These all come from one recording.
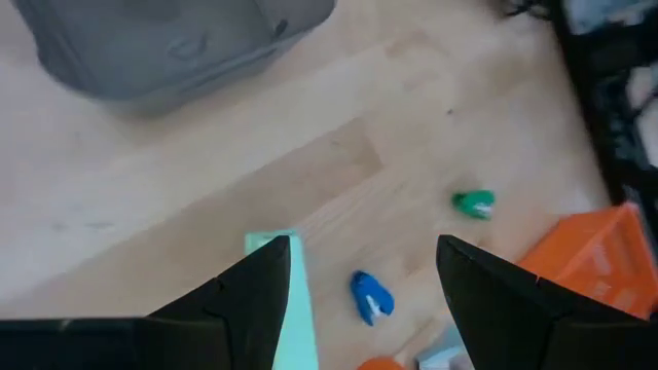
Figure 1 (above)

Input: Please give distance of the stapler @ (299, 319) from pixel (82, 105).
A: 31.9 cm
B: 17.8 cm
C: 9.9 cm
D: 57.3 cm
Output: B
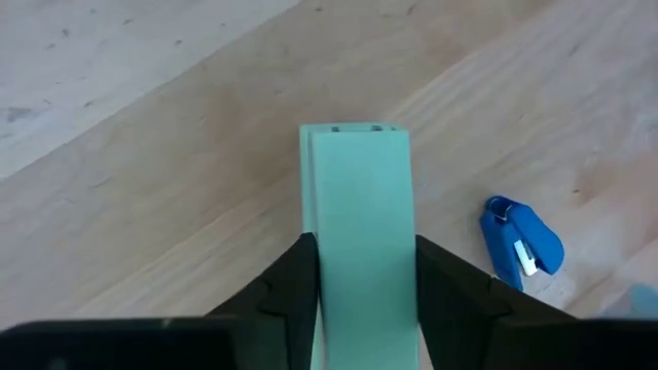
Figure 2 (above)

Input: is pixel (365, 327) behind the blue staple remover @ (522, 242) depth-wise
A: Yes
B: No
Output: B
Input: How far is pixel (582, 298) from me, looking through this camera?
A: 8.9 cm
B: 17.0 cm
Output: B
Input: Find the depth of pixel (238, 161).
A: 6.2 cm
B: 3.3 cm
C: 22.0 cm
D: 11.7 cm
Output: D
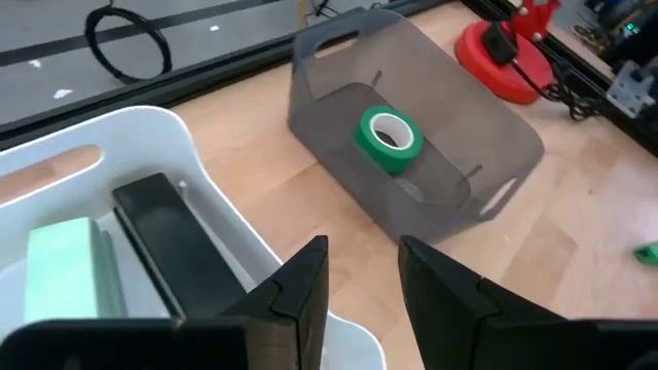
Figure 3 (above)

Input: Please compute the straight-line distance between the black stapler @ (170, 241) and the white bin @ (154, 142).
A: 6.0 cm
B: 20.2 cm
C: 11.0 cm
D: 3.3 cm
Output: A
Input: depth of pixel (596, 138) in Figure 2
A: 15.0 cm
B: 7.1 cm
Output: A
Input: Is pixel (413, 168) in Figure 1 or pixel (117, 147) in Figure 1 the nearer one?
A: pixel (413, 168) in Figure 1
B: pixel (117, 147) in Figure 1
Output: B
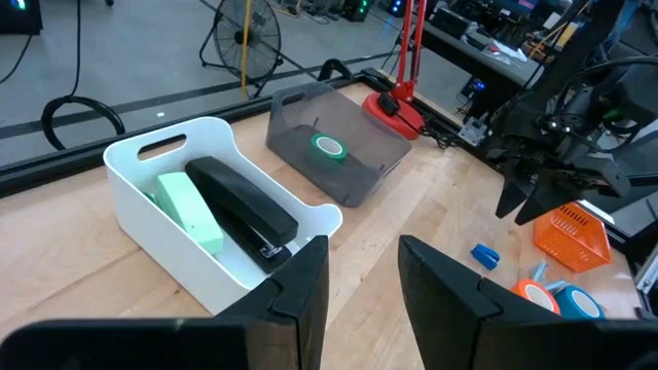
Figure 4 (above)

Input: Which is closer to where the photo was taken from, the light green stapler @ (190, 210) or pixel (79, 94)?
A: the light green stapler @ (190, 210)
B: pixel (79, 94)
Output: A
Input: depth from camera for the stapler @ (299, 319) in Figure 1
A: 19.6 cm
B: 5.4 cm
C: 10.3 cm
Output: A
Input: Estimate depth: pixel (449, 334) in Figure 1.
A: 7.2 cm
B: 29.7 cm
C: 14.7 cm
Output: B
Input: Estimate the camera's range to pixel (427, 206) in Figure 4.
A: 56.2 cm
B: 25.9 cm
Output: A
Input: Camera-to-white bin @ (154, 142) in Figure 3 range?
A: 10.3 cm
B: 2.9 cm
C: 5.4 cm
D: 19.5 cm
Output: D
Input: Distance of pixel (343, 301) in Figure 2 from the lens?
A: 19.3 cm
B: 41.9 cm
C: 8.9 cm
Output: C
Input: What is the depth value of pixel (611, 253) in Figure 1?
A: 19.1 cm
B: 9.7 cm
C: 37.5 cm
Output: C
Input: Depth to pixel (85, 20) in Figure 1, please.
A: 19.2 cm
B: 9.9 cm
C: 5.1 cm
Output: A
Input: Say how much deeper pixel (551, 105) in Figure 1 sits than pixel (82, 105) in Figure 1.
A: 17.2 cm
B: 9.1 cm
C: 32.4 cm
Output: A
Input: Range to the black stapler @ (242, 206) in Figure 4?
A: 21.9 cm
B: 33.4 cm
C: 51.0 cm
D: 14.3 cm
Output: B
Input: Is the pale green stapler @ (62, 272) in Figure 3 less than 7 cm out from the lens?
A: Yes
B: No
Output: B
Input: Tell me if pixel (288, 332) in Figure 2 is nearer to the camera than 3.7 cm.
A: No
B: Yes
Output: A
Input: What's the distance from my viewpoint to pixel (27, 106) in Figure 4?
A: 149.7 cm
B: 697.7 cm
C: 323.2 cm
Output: A
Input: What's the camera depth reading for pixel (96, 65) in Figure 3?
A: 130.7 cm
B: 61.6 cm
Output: A
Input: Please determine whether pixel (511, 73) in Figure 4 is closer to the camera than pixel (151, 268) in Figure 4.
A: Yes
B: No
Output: B
